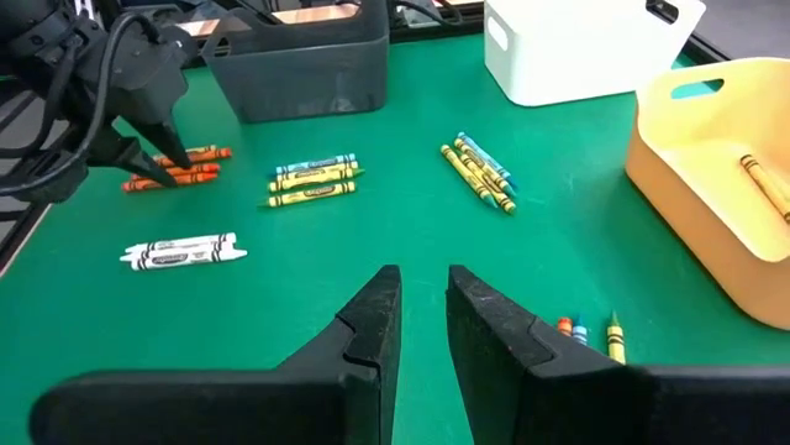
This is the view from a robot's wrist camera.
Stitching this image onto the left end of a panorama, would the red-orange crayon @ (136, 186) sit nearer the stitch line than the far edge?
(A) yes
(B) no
B
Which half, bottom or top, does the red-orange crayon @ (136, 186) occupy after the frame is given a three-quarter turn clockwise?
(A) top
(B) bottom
B
